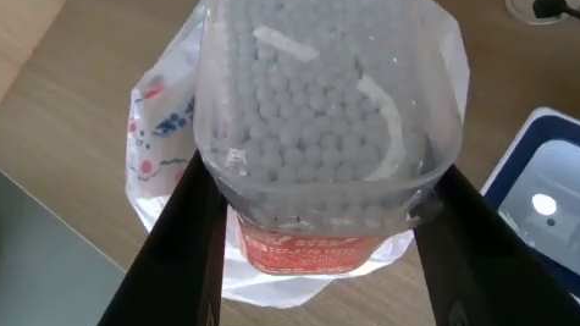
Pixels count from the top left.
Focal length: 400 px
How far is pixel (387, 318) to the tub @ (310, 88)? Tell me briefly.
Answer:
About 10.7 inches apart.
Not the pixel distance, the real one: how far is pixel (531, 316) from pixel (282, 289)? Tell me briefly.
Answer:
Around 8.8 inches, point to point.
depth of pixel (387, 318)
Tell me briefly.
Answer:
The camera is 12.3 inches from pixel (387, 318).
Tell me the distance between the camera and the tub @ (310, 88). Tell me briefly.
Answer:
It's 3.5 inches away.
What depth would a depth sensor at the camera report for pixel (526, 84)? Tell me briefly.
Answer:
That's 13.2 inches.
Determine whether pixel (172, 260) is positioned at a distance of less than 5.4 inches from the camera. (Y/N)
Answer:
Y.
